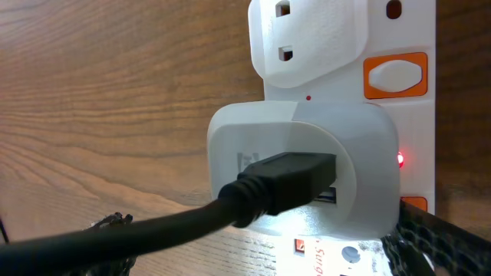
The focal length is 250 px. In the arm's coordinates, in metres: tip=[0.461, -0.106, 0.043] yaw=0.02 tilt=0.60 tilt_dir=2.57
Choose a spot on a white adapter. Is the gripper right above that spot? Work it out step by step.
White adapter: pixel (258, 129)
Spot straight below the gripper: (290, 189)
Offset right in the image ≈ 0.008 m (as if seen from straight overhead; perspective puts the point's pixel left of the landing spot)
Offset up in the image ≈ 0.038 m
Image right, in the arm's axes = (cos(yaw), sin(yaw)) = (cos(0.02), sin(0.02)) = (1.000, 0.020)
Image up, in the arm's axes = (-sin(yaw), cos(yaw)) = (-0.020, 1.000)
Move = offset right × image right + offset up × image up = 0.008 × (1.000, 0.020) + 0.038 × (-0.020, 1.000) = (0.007, 0.038) m
Target = tip + move = (0.461, -0.106) + (0.007, 0.038) = (0.468, -0.068) m
Distance to move = √(0.007² + 0.038²) = 0.039 m
Lined up (within 0.02 m)? 0.039 ≥ 0.02, so no
